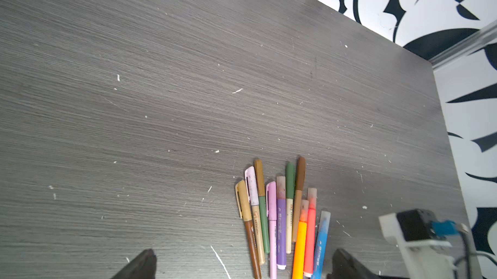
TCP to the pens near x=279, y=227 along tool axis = 15.1 centimeters.
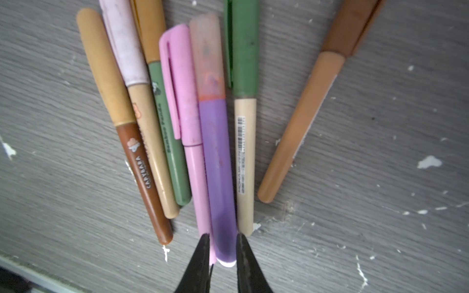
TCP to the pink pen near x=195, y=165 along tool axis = 1.7 centimeters.
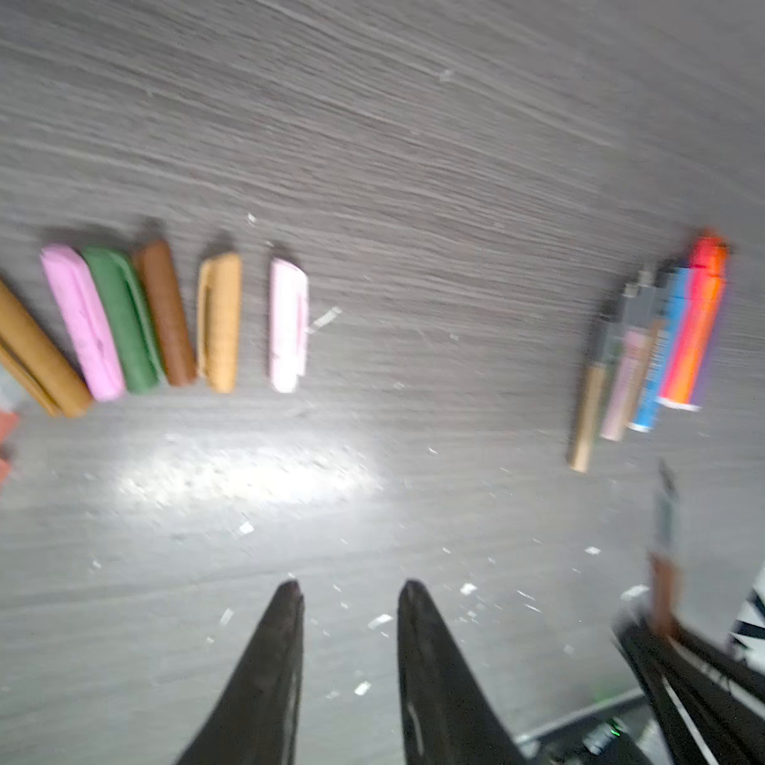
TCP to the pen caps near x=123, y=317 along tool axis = 10.1 centimeters.
